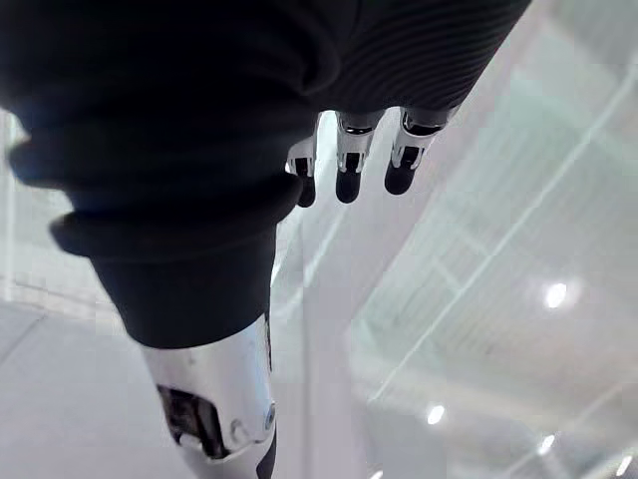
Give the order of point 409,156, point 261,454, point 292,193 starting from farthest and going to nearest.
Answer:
point 409,156 > point 261,454 > point 292,193

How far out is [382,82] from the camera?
82 mm

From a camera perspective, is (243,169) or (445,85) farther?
(445,85)

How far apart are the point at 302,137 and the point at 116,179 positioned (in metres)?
0.040

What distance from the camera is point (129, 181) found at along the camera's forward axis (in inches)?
2.01

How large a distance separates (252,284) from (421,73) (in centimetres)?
6.8

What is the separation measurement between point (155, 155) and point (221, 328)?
4.2 centimetres

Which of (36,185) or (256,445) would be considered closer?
(36,185)

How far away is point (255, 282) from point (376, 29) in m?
0.059

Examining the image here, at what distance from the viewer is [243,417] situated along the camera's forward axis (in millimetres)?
82

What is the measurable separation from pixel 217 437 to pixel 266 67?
0.087 meters

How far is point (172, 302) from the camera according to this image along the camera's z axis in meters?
0.064

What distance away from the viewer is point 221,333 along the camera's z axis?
0.073 meters

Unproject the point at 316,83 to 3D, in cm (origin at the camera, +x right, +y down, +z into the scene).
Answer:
(0.1, -3.4, 6.2)

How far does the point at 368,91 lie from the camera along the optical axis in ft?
0.287

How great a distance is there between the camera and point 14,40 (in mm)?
39

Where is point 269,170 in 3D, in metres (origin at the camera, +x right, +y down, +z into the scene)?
(-0.009, -0.017, 0.063)

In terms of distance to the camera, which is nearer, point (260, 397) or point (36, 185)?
point (36, 185)

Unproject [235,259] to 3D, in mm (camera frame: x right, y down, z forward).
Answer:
(-16, 2, 64)

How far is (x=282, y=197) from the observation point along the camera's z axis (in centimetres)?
6.2

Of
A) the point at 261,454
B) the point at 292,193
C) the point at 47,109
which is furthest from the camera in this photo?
the point at 261,454

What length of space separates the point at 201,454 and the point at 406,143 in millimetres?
143

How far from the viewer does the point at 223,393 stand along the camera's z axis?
0.250 ft
